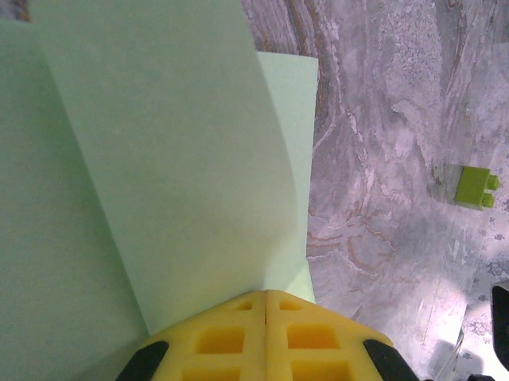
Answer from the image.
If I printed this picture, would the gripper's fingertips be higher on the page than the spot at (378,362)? Yes.
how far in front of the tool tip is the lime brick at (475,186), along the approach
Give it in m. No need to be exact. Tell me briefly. Approximately 0.17 metres.
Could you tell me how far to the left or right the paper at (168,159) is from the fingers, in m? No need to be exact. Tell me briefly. About 0.02 metres left.
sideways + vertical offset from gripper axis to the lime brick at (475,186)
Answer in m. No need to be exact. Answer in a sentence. Move the gripper 0.18 metres right and 0.04 metres down.
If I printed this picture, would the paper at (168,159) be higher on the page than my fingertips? Yes.
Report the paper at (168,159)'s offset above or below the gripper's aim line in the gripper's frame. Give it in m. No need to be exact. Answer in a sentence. Go 0.05 metres up.
